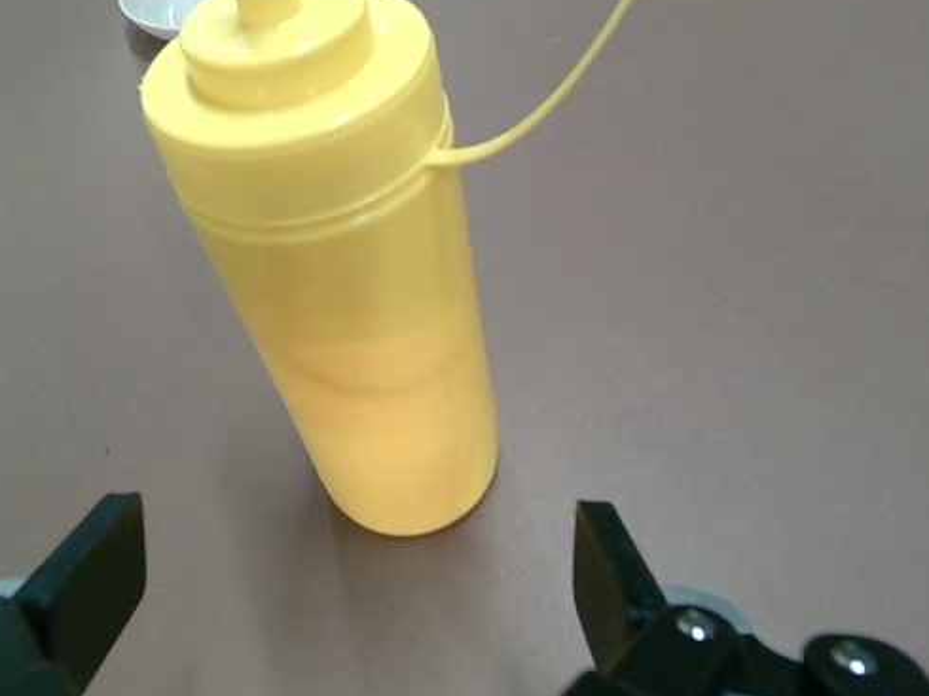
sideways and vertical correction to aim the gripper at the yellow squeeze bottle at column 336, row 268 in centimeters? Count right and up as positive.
-0.5, 5.8

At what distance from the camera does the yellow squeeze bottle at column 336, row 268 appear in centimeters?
14.7

